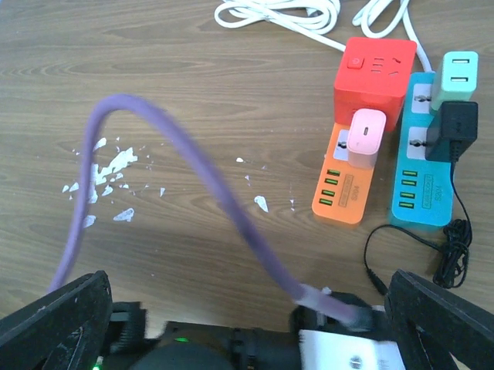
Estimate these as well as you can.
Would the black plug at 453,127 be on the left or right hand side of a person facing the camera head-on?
left
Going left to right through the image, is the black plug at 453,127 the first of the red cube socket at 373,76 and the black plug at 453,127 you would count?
no
